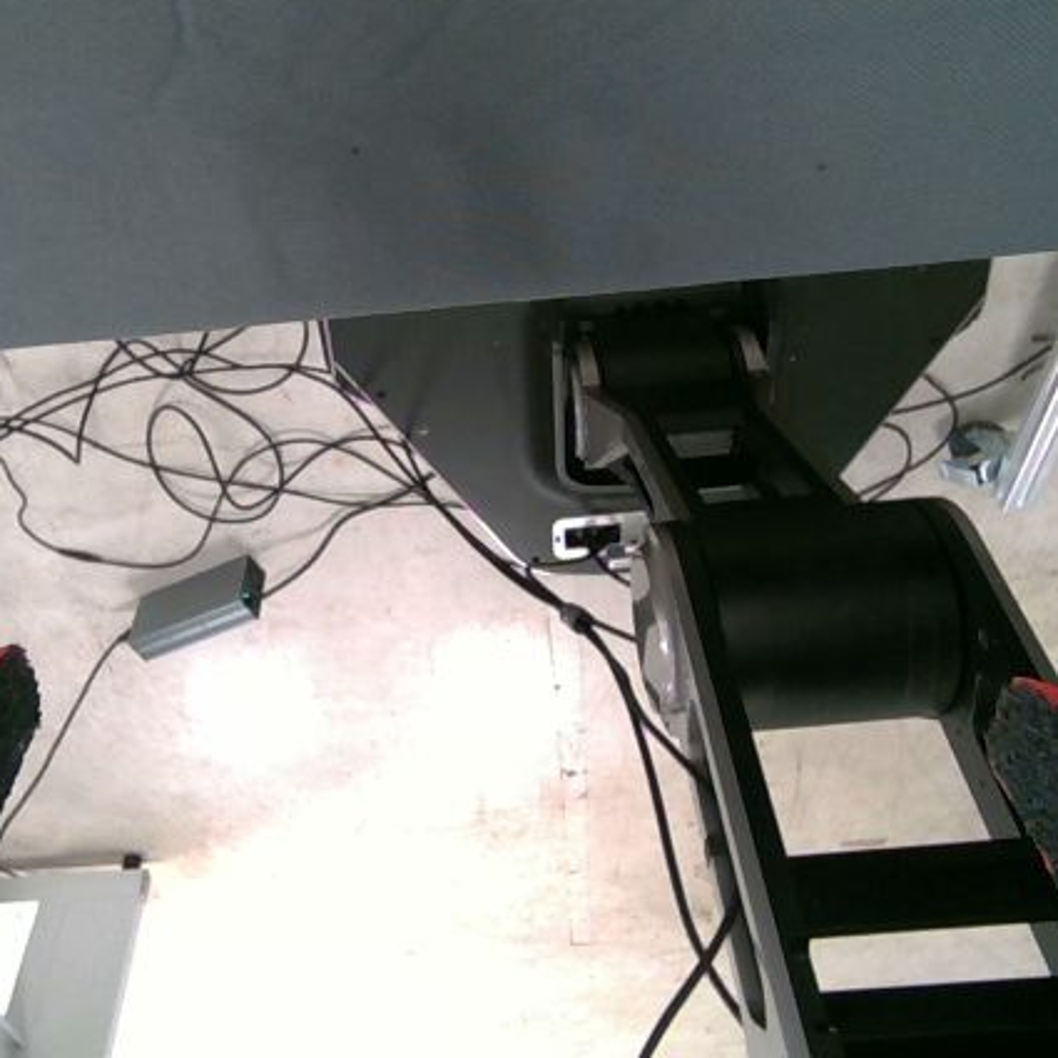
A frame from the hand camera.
What is the longest measurement of the small grey box at pixel 175,616?
Answer:
Maybe 0.21 m.
